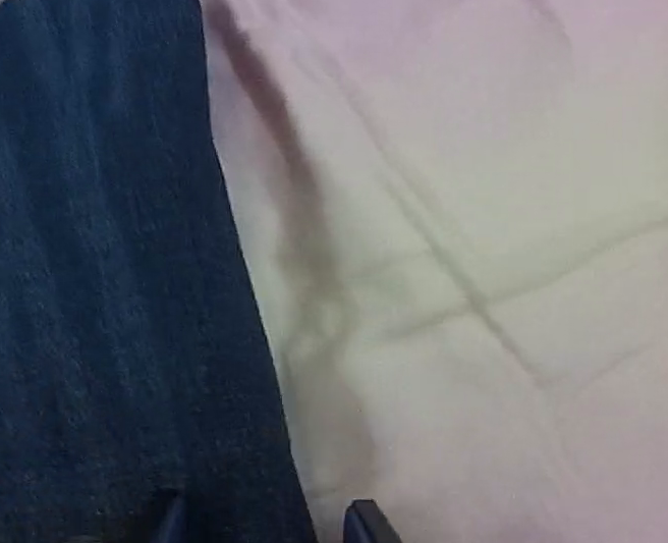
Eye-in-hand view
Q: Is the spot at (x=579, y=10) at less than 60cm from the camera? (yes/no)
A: Yes
